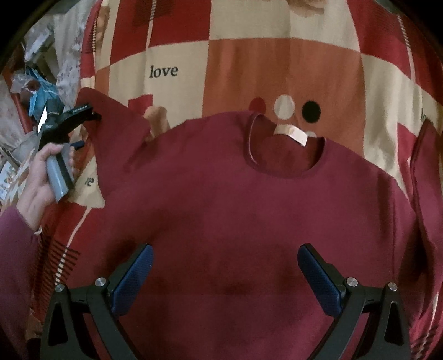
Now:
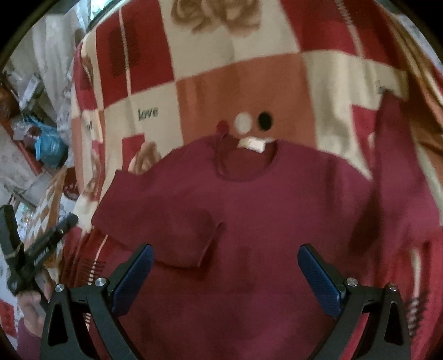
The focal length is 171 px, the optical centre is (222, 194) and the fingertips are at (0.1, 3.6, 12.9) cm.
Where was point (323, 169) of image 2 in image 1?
[374, 182]
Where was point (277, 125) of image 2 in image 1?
[323, 120]
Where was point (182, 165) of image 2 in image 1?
[198, 141]
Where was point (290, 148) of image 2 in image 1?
[340, 150]
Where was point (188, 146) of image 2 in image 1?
[209, 119]
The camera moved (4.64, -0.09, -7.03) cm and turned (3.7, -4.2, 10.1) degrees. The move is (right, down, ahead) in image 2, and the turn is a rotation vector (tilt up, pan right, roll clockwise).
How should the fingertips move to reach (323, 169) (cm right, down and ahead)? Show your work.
In image 1: (374, 182)
Lens distortion: too large to triangulate
Depth by eye: about 19.8 cm
Right of the camera: about 13.6 cm
Down from the camera: about -3.4 cm
From the fingertips = (right, down, depth) - fingertips = (13.6, -3.4, 19.8) - (0.1, 3.6, 12.9) = (13.5, -7.0, 6.9) cm
If I closed now, would that point be between the fingertips? no
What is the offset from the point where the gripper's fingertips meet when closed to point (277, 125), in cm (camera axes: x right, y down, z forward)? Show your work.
In image 1: (323, 120)
Lens distortion: too large to triangulate
Depth by eye: about 26.1 cm
Right of the camera: about 9.3 cm
Down from the camera: about -11.8 cm
From the fingertips = (right, down, depth) - fingertips = (9.3, -11.8, 26.1) - (0.1, 3.6, 12.9) = (9.2, -15.4, 13.2) cm
If I closed now, would that point be between the fingertips? no
